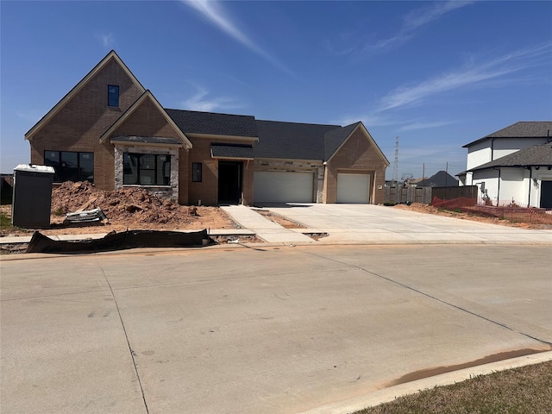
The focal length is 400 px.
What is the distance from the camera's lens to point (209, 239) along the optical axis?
44.1 ft

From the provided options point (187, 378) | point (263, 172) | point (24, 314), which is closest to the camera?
point (187, 378)

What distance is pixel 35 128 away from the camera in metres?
22.4

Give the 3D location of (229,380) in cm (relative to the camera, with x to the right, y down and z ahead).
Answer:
(-46, 175, 398)

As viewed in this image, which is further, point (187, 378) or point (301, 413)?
point (187, 378)

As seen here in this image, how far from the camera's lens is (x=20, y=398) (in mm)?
3566

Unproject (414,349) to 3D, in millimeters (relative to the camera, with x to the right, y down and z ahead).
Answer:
(1695, 1748, 4840)

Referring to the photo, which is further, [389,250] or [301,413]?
[389,250]

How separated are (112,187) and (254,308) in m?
19.6

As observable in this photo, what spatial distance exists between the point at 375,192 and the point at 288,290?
28699mm

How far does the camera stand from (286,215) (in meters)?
22.6

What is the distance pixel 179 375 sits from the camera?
406 cm

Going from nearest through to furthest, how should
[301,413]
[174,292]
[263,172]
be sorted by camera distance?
[301,413]
[174,292]
[263,172]

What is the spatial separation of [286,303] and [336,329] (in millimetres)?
1350

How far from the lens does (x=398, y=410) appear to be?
3.30m

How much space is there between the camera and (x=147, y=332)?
5.20 meters

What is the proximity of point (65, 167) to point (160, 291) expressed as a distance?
763 inches

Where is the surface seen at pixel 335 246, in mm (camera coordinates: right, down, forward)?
(2051, 1363, 13727)

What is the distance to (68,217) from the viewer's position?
53.7 ft

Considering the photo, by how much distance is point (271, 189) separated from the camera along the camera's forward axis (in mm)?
32562

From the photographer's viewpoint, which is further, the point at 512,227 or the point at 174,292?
the point at 512,227

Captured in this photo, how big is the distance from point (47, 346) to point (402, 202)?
3678cm

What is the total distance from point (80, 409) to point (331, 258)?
8.29 meters
